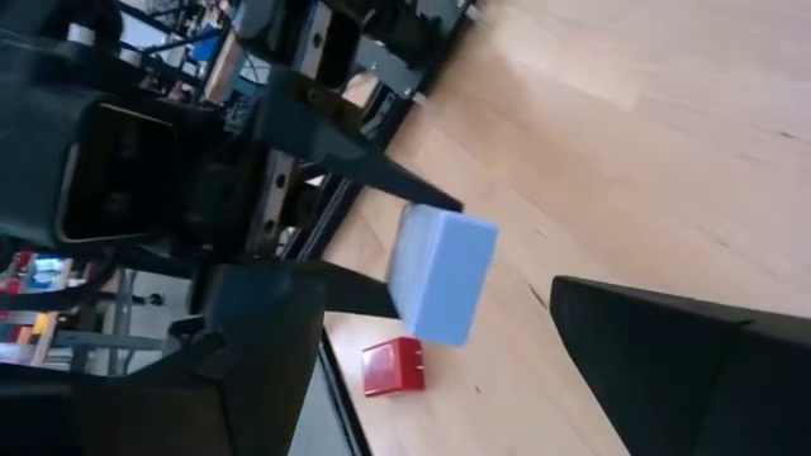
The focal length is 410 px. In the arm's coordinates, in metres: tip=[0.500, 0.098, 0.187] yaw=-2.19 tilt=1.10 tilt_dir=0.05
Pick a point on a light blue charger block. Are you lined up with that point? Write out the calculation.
Light blue charger block: pixel (440, 260)
Where the gripper would land if lowered vertically: (443, 296)
Gap right in the picture ≈ 0.004 m
Gap up in the picture ≈ 0.008 m
Picture right, in the arm's axes = (cos(yaw), sin(yaw)) = (cos(-2.19), sin(-2.19)) = (-0.580, -0.814)
Picture up, in the arm's axes = (-sin(yaw), cos(yaw)) = (0.814, -0.580)
Move = gap right × picture right + gap up × picture up = 0.004 × (-0.580, -0.814) + 0.008 × (0.814, -0.580) = (0.004, -0.008) m
Goal = tip + move = (0.500, 0.098) + (0.004, -0.008) = (0.504, 0.090) m
Length of the move = √(0.004² + (-0.008)²) = 0.009 m
Lined up (within 0.02 m)? 0.009 < 0.02, so yes
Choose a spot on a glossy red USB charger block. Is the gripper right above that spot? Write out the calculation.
Glossy red USB charger block: pixel (393, 359)
Where the gripper would land if lowered vertically: (443, 296)
Gap right in the picture ≈ -0.228 m
Gap up in the picture ≈ 0.013 m (measured parallel to the ground, though from here the point appears below the landing spot)
Picture right, in the arm's axes = (cos(yaw), sin(yaw)) = (cos(-2.19), sin(-2.19)) = (-0.580, -0.814)
Picture up, in the arm's axes = (-sin(yaw), cos(yaw)) = (0.814, -0.580)
Move = gap right × picture right + gap up × picture up = -0.228 × (-0.580, -0.814) + 0.013 × (0.814, -0.580) = (0.143, 0.178) m
Goal = tip + move = (0.500, 0.098) + (0.143, 0.178) = (0.643, 0.276) m
Length of the move = √(0.143² + 0.178²) = 0.228 m
Lined up (within 0.02 m)? 0.228 ≥ 0.02, so no
